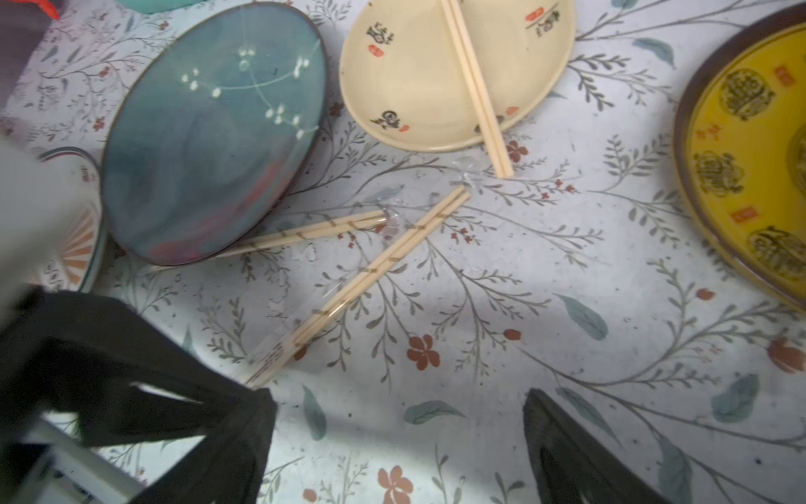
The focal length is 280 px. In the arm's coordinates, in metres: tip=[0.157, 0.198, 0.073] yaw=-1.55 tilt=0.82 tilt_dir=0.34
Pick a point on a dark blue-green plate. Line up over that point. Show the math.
Dark blue-green plate: pixel (211, 142)
Spot straight below the gripper: (437, 384)
Offset right in the picture ≈ -0.184 m
Offset up in the picture ≈ 0.168 m
Picture right, in the arm's axes = (cos(yaw), sin(yaw)) = (cos(-1.55), sin(-1.55)) = (0.021, -1.000)
Picture up, in the arm's axes = (-sin(yaw), cos(yaw)) = (1.000, 0.021)
Move = offset right × picture right + offset up × picture up = -0.184 × (0.021, -1.000) + 0.168 × (1.000, 0.021) = (0.164, 0.188) m
Target = tip + move = (0.157, 0.198) + (0.164, 0.188) = (0.321, 0.386) m
Distance to move = √(0.164² + 0.188²) = 0.249 m
Lined up before moving (within 0.02 m)? 0.249 ≥ 0.02, so no
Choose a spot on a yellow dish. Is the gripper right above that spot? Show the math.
Yellow dish: pixel (404, 90)
Spot straight below the gripper: (437, 384)
Offset right in the picture ≈ -0.017 m
Offset up in the picture ≈ 0.181 m
Picture right, in the arm's axes = (cos(yaw), sin(yaw)) = (cos(-1.55), sin(-1.55)) = (0.021, -1.000)
Picture up, in the arm's axes = (-sin(yaw), cos(yaw)) = (1.000, 0.021)
Move = offset right × picture right + offset up × picture up = -0.017 × (0.021, -1.000) + 0.181 × (1.000, 0.021) = (0.181, 0.021) m
Target = tip + move = (0.157, 0.198) + (0.181, 0.021) = (0.338, 0.219) m
Distance to move = √(0.181² + 0.021²) = 0.182 m
Lined up (within 0.02 m)? 0.182 ≥ 0.02, so no
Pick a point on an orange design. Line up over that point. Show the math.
Orange design: pixel (399, 487)
Spot straight below the gripper: (437, 384)
Offset right in the picture ≈ -0.022 m
Offset up in the picture ≈ -0.046 m
Picture right, in the arm's axes = (cos(yaw), sin(yaw)) = (cos(-1.55), sin(-1.55)) = (0.021, -1.000)
Picture up, in the arm's axes = (-sin(yaw), cos(yaw)) = (1.000, 0.021)
Move = offset right × picture right + offset up × picture up = -0.022 × (0.021, -1.000) + (-0.046) × (1.000, 0.021) = (-0.046, 0.021) m
Target = tip + move = (0.157, 0.198) + (-0.046, 0.021) = (0.111, 0.219) m
Distance to move = √((-0.046)² + 0.021²) = 0.051 m
Lined up before moving (within 0.02 m)? 0.051 ≥ 0.02, so no
